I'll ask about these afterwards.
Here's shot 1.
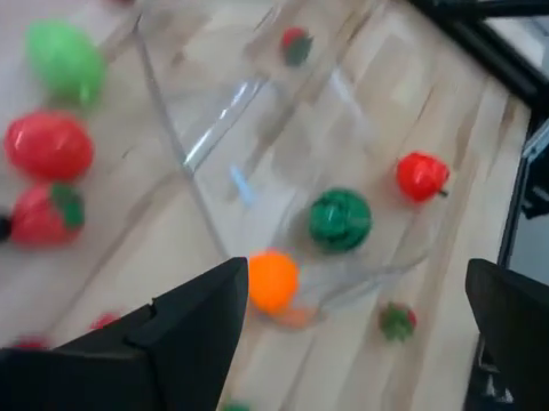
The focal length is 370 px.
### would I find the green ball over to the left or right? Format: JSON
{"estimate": "left"}

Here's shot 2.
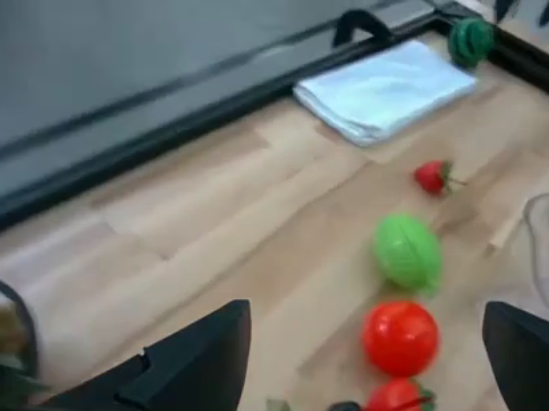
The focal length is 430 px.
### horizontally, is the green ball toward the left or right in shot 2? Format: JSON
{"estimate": "right"}

